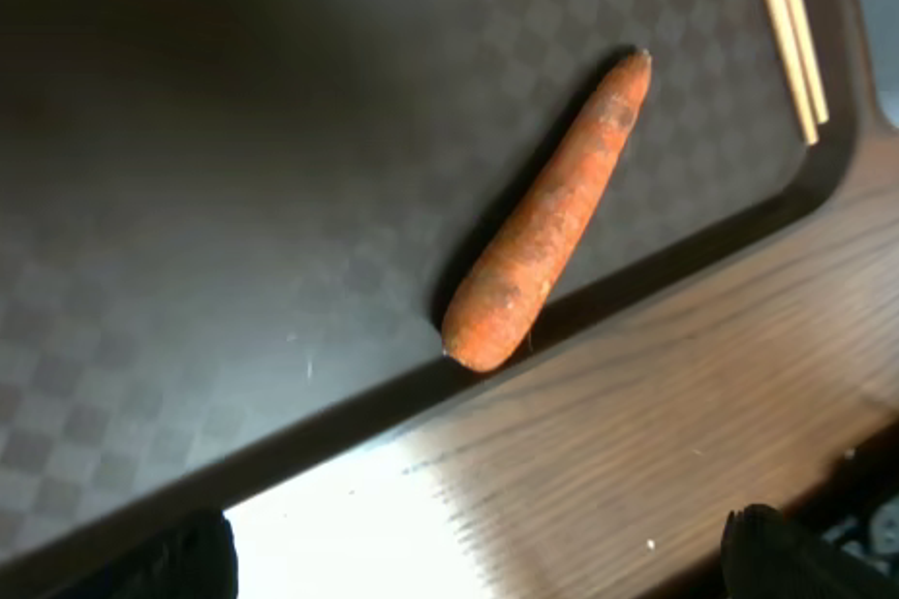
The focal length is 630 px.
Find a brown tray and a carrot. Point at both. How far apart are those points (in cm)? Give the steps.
Brown tray: at (194, 169), depth ≈ 19.3 cm
Carrot: at (518, 268), depth ≈ 20.9 cm
Difference across the image ≈ 10.5 cm
Depth difference = 20.9 - 19.3 = 1.6 cm
Straight-line distance = √(difference across the image² + depth difference²) = √(10.5² + 1.6²) = 10.6 cm
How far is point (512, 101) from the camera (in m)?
0.228
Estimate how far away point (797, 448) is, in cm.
31.4
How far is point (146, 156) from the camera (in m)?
0.187
